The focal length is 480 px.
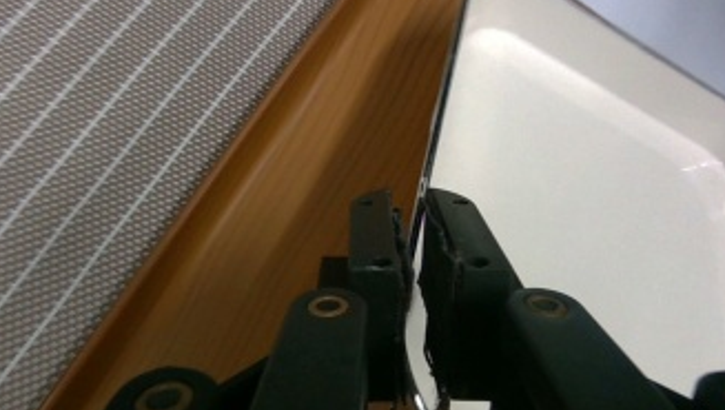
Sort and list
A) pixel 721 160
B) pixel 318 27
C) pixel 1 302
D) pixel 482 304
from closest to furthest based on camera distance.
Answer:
pixel 482 304
pixel 1 302
pixel 318 27
pixel 721 160

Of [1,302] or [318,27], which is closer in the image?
[1,302]

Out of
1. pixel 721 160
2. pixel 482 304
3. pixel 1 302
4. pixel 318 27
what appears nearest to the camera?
pixel 482 304

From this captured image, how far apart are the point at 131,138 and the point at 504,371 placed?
5.08 inches

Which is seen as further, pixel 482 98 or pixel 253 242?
pixel 482 98

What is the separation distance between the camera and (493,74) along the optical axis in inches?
6.91

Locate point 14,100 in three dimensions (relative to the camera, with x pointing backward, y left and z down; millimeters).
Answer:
(-144, 104, -31)

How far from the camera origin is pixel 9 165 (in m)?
0.139

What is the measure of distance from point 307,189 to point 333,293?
83mm

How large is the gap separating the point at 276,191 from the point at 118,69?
6.3 centimetres

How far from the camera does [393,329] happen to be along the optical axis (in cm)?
7.7

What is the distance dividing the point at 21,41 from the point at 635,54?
0.211 metres

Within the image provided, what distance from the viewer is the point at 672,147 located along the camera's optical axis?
0.193 metres

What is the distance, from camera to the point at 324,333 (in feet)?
0.218

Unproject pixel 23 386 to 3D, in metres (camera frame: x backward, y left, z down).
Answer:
(-0.129, 0.092, 0.050)

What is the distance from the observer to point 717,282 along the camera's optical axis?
0.598 feet

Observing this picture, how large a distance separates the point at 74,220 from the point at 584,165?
0.172 meters

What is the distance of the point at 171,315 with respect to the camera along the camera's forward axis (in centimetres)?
13.8

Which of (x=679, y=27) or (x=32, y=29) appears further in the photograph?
(x=679, y=27)

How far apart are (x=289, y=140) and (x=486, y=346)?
10.1 cm

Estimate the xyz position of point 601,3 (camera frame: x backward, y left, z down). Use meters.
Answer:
(-0.203, -0.101, -0.085)

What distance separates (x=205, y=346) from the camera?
0.138 meters

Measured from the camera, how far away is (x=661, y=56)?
7.29 inches
